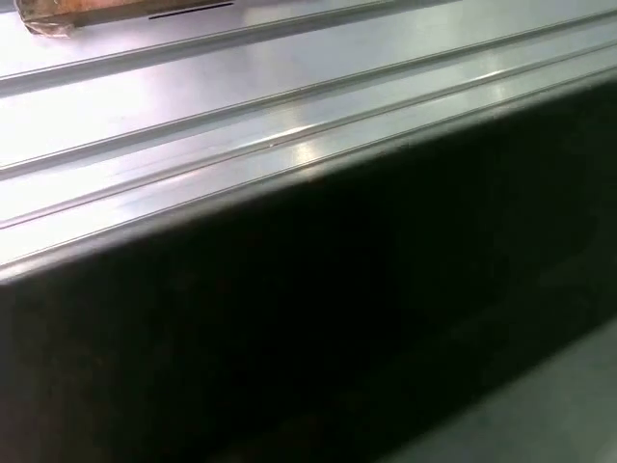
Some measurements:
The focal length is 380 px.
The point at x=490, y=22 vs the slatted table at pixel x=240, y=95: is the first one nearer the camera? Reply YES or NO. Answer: NO
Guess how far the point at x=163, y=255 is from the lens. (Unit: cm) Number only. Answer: 16.9
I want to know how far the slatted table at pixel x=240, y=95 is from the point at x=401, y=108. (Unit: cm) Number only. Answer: 9.5
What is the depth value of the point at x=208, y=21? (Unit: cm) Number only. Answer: 19.7
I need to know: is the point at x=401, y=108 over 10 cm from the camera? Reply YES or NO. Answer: YES
